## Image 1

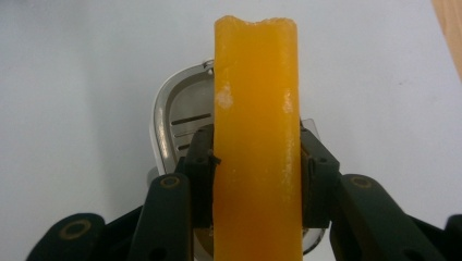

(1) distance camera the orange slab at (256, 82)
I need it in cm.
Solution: 8.2 cm.
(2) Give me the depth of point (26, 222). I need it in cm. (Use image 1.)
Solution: 17.1 cm.
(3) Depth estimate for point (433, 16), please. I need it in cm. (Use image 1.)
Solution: 21.3 cm.
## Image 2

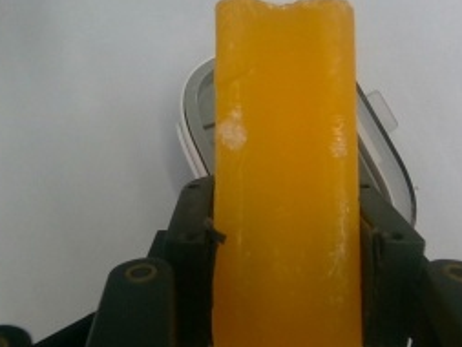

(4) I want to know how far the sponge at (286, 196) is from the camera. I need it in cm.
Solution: 8.0 cm.
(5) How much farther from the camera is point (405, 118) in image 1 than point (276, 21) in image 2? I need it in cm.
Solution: 11.4 cm.
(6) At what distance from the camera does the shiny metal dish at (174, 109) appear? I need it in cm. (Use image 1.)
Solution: 13.0 cm.
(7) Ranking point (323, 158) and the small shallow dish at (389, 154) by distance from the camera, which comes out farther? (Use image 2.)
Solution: The small shallow dish at (389, 154).
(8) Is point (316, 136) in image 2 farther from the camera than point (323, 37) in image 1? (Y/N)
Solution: N.
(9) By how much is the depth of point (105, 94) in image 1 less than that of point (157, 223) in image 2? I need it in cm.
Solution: 3.5 cm.
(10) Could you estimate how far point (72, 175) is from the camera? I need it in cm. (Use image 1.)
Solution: 17.7 cm.
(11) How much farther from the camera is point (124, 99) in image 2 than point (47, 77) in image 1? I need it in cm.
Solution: 5.3 cm.
